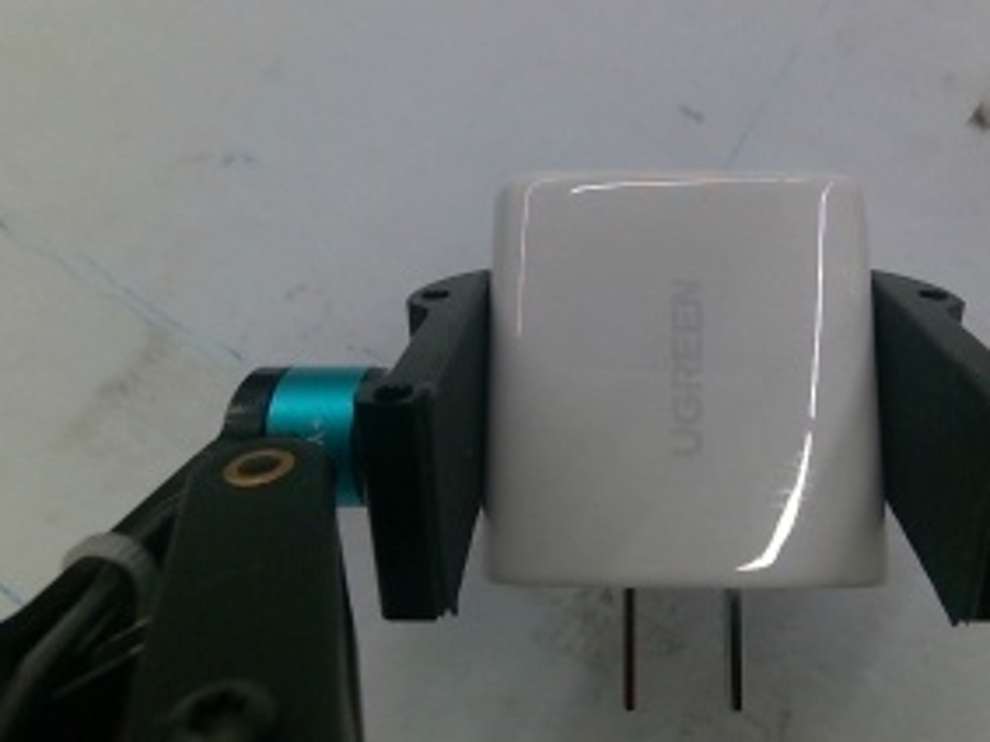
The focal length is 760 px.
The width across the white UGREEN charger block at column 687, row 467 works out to 1.9in.
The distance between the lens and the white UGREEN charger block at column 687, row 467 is 3.6in.
